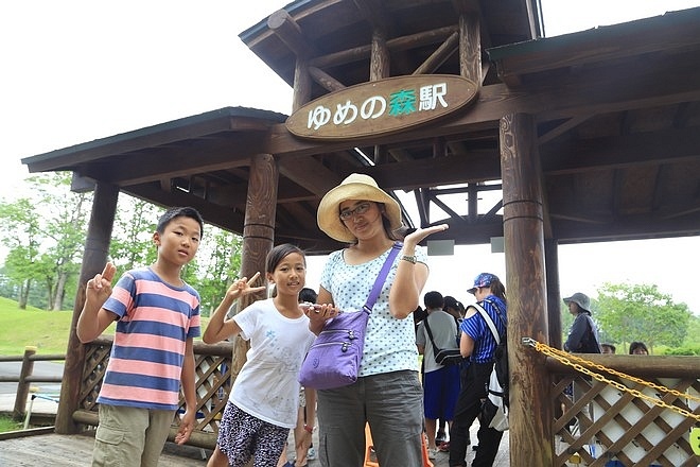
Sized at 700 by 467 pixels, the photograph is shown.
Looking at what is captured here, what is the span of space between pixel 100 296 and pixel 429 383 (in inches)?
145

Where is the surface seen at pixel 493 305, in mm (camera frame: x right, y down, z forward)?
(1202, 599, 3826)

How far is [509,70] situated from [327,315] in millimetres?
2503

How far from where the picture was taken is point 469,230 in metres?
7.28

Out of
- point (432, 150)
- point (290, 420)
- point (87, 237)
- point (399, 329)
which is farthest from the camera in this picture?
point (432, 150)

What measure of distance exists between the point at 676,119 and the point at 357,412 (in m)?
4.82

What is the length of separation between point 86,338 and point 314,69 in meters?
4.20

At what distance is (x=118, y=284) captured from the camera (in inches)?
84.8

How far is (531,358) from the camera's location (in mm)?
3201

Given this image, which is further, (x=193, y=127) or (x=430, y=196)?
(x=430, y=196)

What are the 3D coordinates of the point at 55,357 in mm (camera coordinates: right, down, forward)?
(-4343, 1823, 6750)

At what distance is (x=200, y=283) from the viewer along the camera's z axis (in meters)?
23.8

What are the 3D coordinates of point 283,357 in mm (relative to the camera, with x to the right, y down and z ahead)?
(-355, 661, 2447)

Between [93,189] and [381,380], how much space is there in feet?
17.8

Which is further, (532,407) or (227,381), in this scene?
(227,381)

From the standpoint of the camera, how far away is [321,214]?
2.42 m

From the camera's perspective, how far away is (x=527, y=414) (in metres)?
3.13

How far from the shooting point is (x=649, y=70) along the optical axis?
3.28 meters

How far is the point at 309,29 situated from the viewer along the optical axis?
17.6 feet

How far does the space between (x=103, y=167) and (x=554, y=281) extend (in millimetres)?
6504

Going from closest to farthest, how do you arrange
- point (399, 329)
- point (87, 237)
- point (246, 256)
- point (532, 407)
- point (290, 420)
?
1. point (399, 329)
2. point (290, 420)
3. point (532, 407)
4. point (246, 256)
5. point (87, 237)

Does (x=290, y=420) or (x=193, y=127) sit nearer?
(x=290, y=420)

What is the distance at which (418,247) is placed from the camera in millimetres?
1903
